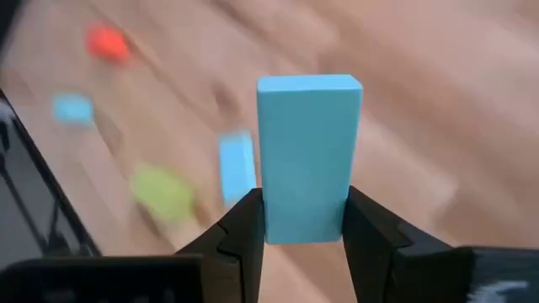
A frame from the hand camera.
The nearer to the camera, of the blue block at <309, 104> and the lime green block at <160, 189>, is the blue block.
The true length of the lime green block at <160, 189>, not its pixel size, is 71 mm.
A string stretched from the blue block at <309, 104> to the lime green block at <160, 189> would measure 228 mm.
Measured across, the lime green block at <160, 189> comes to 41 mm.
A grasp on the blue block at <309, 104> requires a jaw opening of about 28 mm.
